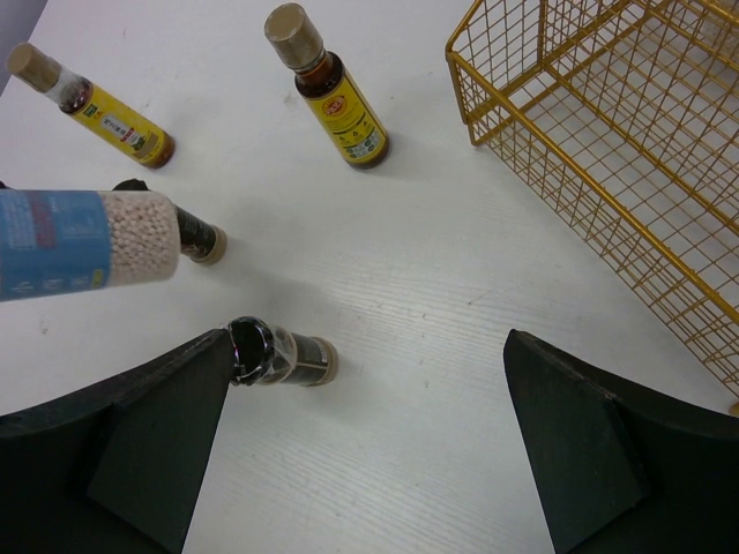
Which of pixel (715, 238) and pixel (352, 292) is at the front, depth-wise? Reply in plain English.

Between pixel (715, 238) and pixel (352, 292), the one closer to the camera is pixel (715, 238).

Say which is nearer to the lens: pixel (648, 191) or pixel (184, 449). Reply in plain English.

Weighing pixel (648, 191) against pixel (184, 449) for camera distance, the nearer is pixel (184, 449).

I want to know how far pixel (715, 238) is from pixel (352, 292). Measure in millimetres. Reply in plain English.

The 3D distance between pixel (715, 238) and pixel (352, 292) comes to 254 millimetres.

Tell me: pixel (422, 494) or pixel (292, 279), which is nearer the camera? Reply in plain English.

Depth-wise, of pixel (422, 494) and pixel (292, 279), the nearer is pixel (422, 494).

